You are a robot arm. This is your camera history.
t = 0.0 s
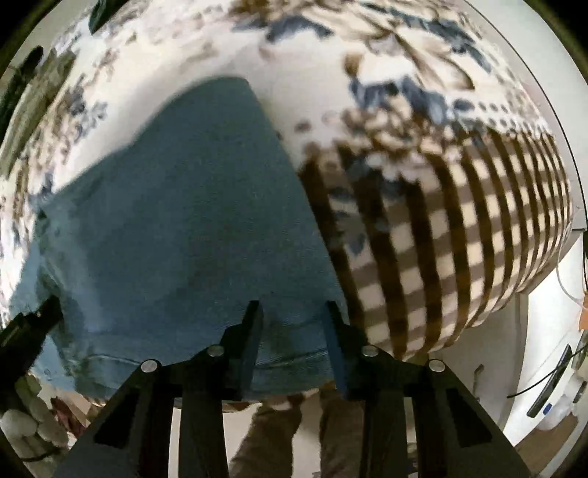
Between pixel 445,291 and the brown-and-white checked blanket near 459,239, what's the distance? 5 centimeters
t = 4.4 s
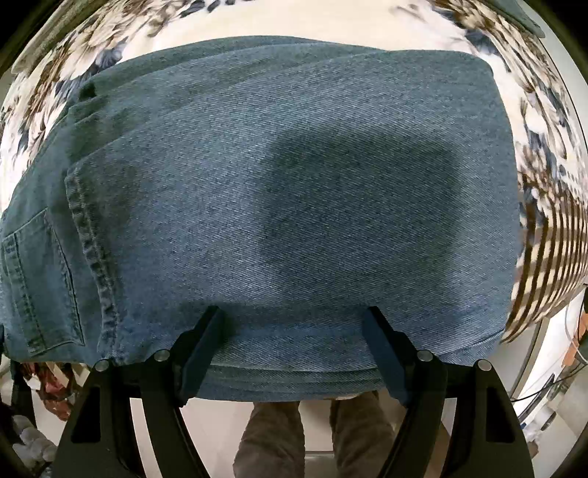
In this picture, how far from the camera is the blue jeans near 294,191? 12 centimeters
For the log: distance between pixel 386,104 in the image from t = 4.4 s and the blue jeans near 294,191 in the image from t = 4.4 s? 8 centimeters
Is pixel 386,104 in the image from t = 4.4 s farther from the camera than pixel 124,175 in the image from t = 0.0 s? nope
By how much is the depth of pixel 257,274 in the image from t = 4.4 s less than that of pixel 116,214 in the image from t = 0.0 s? 4 centimeters
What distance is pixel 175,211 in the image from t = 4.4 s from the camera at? 13 centimeters
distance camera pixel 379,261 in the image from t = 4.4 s 13 centimeters
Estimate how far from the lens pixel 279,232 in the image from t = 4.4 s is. 13 centimeters
